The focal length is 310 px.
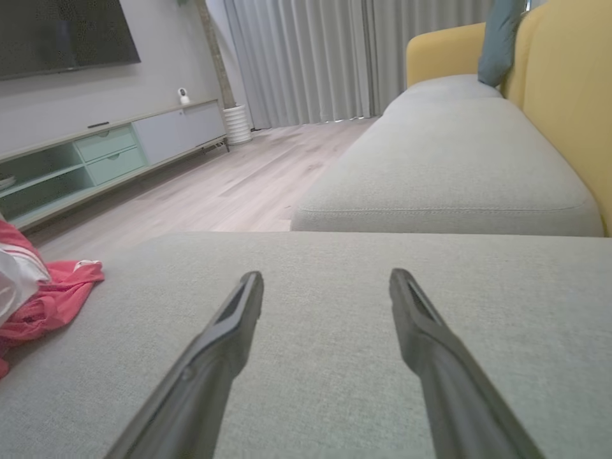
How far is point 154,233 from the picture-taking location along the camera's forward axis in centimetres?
165.5

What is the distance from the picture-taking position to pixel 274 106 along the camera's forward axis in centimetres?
410.1

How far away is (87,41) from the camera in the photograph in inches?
91.16

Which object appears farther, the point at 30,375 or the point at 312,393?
the point at 30,375

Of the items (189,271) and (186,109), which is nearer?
(189,271)

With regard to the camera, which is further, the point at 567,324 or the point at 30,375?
the point at 30,375

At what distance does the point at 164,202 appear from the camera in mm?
2121

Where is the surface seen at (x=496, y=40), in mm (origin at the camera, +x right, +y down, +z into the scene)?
(885, -881, 1460)

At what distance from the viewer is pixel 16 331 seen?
1.074 feet

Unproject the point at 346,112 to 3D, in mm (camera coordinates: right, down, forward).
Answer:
(477, -1361, 3769)

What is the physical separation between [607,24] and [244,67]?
4.04 m

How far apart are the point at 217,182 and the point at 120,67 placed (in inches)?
51.47

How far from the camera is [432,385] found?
0.07 m

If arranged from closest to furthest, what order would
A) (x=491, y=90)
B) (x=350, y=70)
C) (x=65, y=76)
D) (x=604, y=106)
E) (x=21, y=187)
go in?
(x=604, y=106) → (x=491, y=90) → (x=21, y=187) → (x=65, y=76) → (x=350, y=70)

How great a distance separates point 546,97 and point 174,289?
1099 mm

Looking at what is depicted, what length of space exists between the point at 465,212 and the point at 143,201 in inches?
87.16

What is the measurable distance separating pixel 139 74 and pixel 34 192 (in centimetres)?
139.6

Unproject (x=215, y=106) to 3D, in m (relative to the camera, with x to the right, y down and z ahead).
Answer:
(-0.852, -1.159, 3.122)

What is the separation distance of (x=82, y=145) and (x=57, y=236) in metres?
0.58

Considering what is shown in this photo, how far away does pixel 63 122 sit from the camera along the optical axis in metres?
2.27

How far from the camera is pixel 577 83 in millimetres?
665

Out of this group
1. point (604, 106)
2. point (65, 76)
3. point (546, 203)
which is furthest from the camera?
point (65, 76)

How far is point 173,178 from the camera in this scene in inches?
107.38
